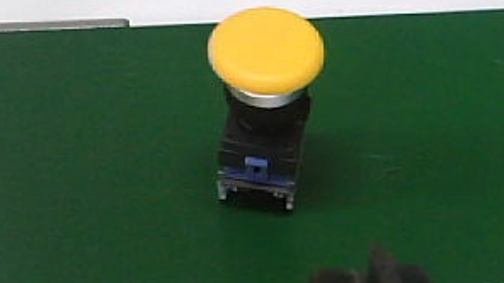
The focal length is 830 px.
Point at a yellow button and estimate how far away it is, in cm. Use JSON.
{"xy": [264, 48], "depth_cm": 26.8}
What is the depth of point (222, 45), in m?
0.267
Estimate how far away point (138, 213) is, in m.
0.315
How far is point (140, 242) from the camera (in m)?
0.307
